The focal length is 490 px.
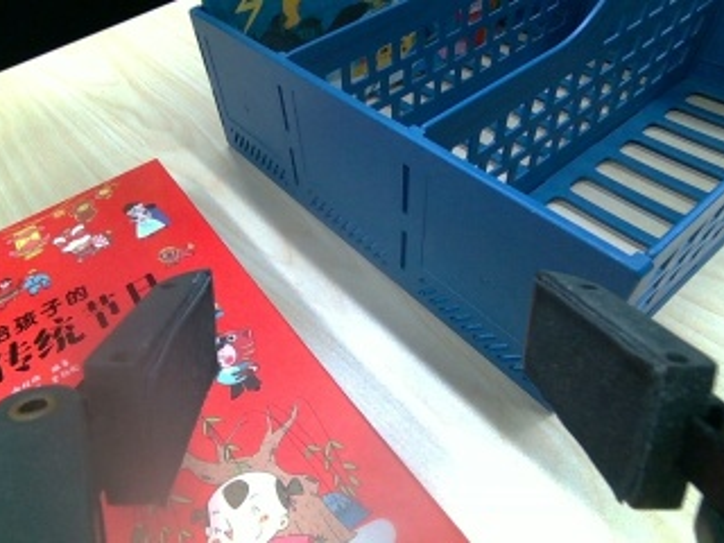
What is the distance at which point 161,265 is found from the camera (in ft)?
0.730

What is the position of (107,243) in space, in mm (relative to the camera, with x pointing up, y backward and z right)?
(14, -232, -125)

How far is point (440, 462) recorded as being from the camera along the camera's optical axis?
0.190 m

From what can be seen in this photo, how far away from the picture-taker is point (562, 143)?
275 millimetres

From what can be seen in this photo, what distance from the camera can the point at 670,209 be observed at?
26.3 cm

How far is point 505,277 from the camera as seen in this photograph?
0.180m

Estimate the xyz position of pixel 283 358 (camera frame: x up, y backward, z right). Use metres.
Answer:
(-0.034, -0.189, -0.030)

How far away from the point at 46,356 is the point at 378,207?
0.152 metres

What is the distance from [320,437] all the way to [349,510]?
1.00 inches

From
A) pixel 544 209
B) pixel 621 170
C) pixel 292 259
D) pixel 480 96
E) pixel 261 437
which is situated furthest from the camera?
pixel 621 170

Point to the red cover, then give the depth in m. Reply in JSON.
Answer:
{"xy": [19, 340], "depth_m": 0.197}

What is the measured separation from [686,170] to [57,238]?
339mm

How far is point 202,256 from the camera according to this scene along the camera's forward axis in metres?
0.227

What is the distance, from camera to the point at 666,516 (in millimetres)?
176

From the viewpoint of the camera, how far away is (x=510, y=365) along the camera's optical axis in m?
0.206

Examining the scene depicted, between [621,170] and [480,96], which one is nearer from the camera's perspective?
[480,96]

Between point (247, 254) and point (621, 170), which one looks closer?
point (247, 254)

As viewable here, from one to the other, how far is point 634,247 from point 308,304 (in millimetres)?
163
